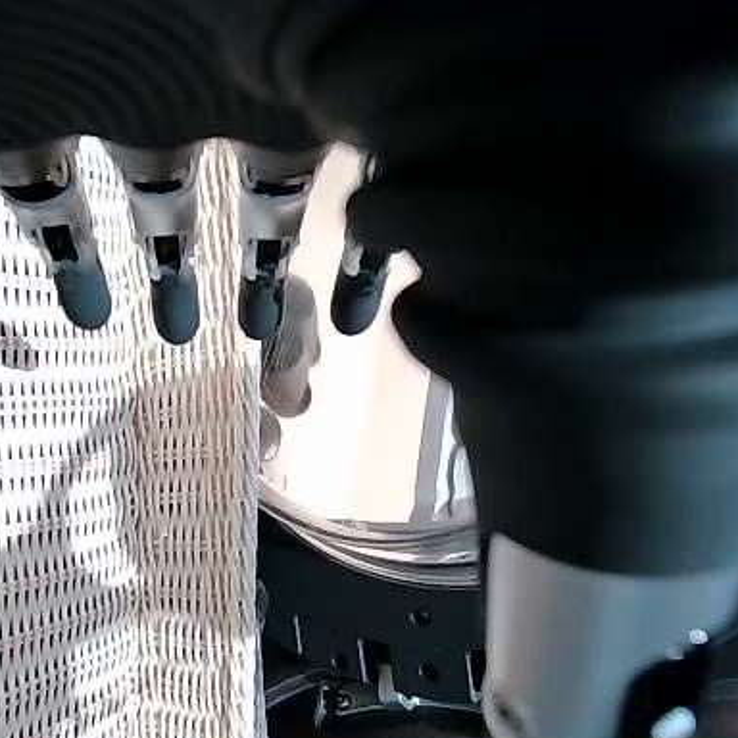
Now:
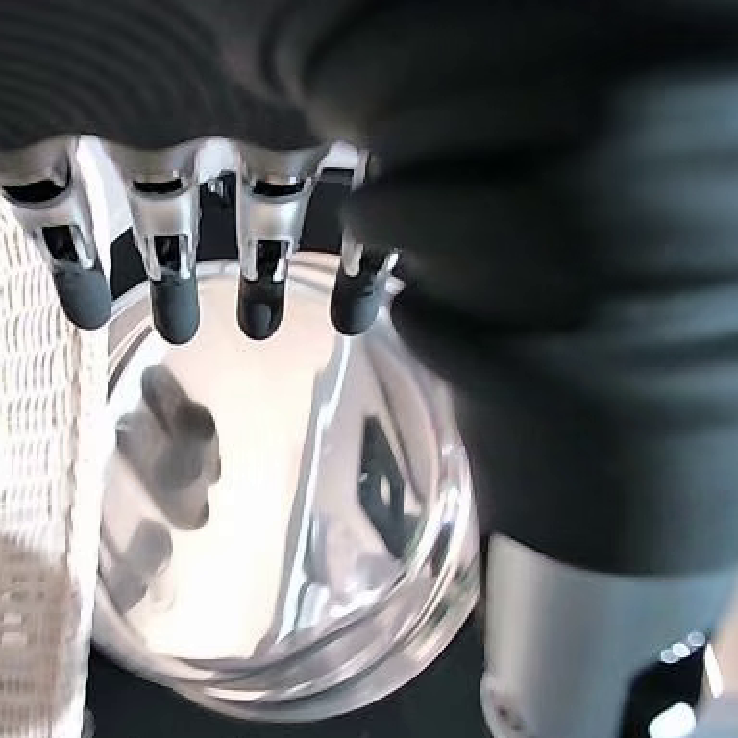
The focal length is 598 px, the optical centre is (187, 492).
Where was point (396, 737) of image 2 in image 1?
hidden
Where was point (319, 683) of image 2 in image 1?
hidden
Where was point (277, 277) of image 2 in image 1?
on the gripper
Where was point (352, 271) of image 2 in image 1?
on the gripper
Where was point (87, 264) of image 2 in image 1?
on the gripper
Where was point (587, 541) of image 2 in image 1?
on the gripper
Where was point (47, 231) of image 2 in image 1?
on the gripper
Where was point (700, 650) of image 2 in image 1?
on the gripper
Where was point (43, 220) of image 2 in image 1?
on the gripper
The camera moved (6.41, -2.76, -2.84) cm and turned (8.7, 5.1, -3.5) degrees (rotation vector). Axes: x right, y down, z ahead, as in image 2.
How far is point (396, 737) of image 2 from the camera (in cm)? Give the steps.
Match in image 1: hidden, so can't triangulate
Estimated depth: about 32.7 cm
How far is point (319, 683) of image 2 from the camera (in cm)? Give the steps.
Match in image 1: hidden, so can't triangulate
Estimated depth: about 34.4 cm
